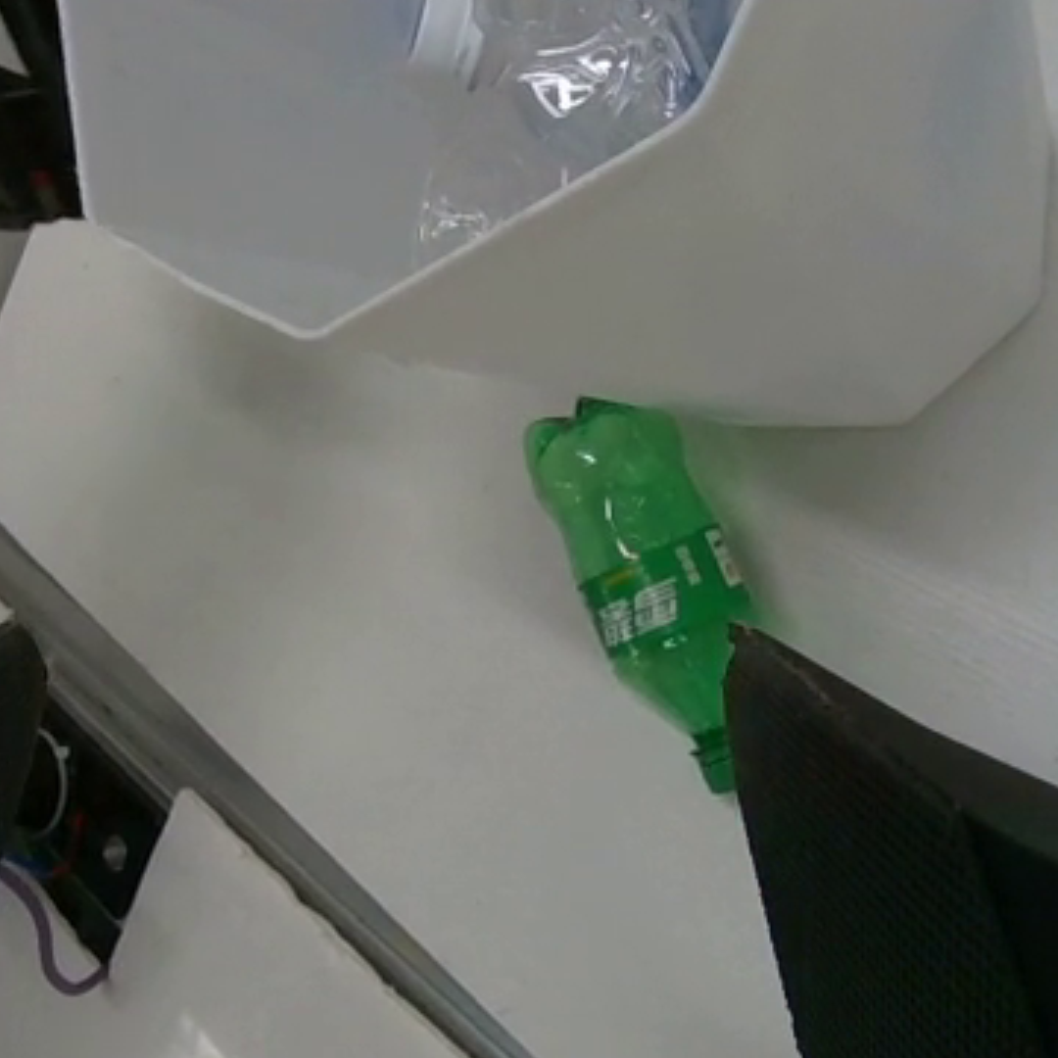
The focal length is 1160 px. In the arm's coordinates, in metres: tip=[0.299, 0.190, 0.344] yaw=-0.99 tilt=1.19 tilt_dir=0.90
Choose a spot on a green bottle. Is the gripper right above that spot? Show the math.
Green bottle: at (659, 583)
Spot straight below the gripper: (980, 705)
Error right in the picture ≈ -0.096 m
Error up in the picture ≈ 0.044 m
Picture right, in the arm's axes = (cos(yaw), sin(yaw)) = (cos(-0.99), sin(-0.99)) = (0.549, -0.836)
Picture up, in the arm's axes = (-sin(yaw), cos(yaw)) = (0.836, 0.549)
Move = error right · picture right + error up · picture up = -0.096 · (0.549, -0.836) + 0.044 · (0.836, 0.549) = (-0.016, 0.104) m
New position = tip + move = (0.299, 0.190) + (-0.016, 0.104) = (0.283, 0.294) m
Length of the move = √((-0.016)² + 0.104²) = 0.105 m
Lined up (within 0.02 m)? 0.105 ≥ 0.02, so no
